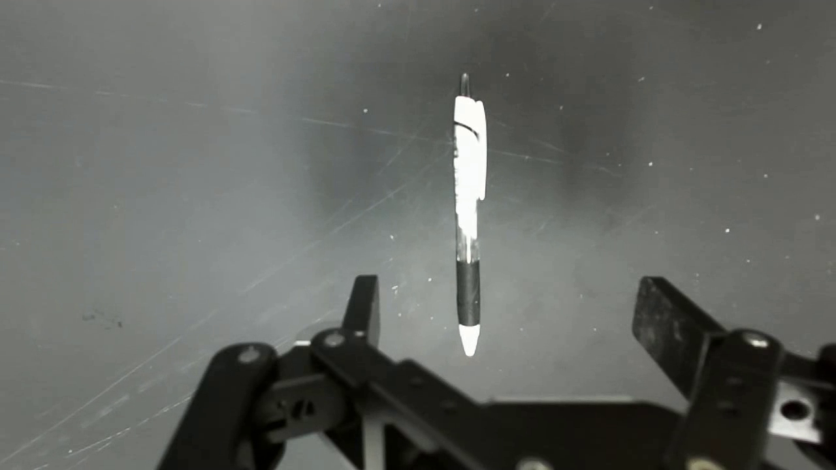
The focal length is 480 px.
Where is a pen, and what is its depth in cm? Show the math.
Location: (467, 196)
Opposite edges: (470, 96), (470, 356)
Apparent span = 356 - 96 = 260 px
Physical span ≈ 13.1 cm
Depth = focal length × physical span / apparent span = 480 × 13.1 / 260 = 24.2 cm
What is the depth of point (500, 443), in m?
0.074
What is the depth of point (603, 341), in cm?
26.0
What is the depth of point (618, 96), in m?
0.218
